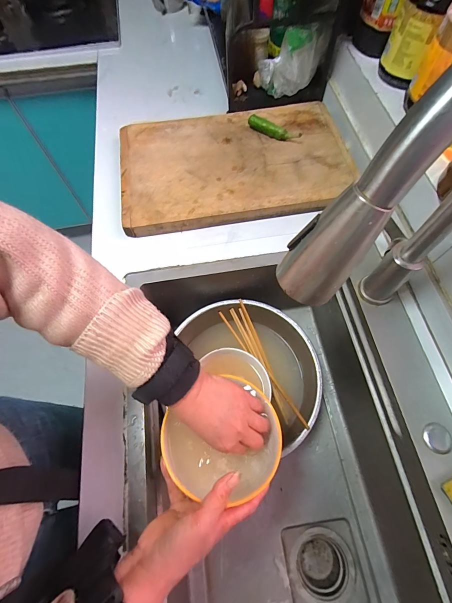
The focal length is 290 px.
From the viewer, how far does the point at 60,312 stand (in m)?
0.233

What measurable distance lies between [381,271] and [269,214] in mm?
225

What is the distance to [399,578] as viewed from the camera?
0.488 metres

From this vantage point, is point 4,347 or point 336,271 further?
point 4,347

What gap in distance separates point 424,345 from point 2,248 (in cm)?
54.1

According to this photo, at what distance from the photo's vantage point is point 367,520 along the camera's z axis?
0.519m

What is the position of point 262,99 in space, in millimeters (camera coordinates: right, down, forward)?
(86, -474, 674)

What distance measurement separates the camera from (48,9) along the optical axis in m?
0.817

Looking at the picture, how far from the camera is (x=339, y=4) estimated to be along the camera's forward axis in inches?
21.56

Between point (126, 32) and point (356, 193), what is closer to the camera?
point (356, 193)

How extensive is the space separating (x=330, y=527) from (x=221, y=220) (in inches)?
23.44

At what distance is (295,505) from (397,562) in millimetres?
189

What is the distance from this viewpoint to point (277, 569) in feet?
1.621

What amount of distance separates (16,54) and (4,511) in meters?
1.044

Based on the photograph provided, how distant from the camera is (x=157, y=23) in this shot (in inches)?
34.69

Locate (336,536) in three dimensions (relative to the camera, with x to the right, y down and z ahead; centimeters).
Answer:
(19.8, 42.3, 51.5)

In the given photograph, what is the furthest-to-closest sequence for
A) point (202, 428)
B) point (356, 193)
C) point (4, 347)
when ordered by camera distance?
point (4, 347)
point (202, 428)
point (356, 193)

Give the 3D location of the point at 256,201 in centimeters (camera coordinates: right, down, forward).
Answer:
(5.6, -18.6, 53.1)

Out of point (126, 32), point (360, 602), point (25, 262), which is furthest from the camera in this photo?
point (126, 32)

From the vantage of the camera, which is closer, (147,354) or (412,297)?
(147,354)

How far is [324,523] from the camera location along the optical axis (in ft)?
1.713

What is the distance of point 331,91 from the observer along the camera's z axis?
0.657m

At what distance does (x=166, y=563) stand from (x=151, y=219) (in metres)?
0.464
